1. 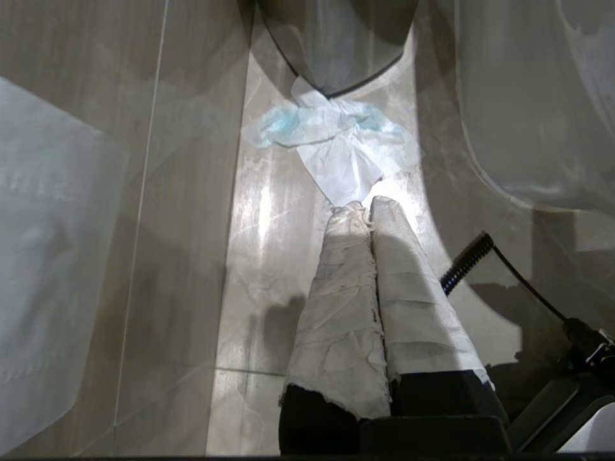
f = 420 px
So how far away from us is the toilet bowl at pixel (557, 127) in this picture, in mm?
Estimated at 411 millimetres.

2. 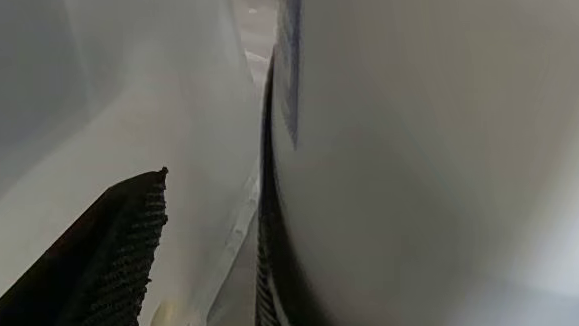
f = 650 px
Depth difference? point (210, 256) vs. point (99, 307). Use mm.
Around 190 millimetres, I think.

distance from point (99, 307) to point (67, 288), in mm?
Just about 6 millimetres.

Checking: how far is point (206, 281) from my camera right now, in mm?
Its depth is about 283 millimetres.

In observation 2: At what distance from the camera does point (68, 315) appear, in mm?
It's about 85 millimetres away.

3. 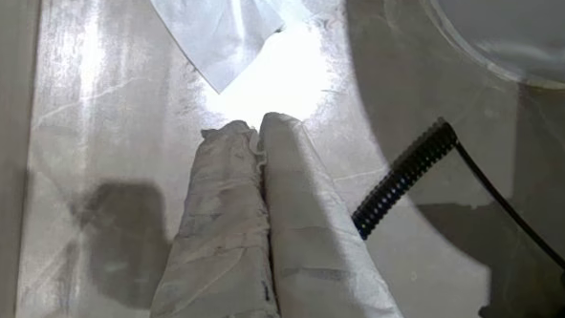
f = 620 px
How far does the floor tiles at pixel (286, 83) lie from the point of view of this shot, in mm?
602 millimetres, roughly.

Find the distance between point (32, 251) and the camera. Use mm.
Roughly 565 millimetres.

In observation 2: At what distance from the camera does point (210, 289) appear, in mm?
287 millimetres from the camera.

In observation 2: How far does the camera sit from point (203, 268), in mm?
Approximately 279 millimetres.

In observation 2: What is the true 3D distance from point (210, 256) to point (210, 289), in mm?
Close to 15 millimetres.

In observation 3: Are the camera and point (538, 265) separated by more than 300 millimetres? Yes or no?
yes

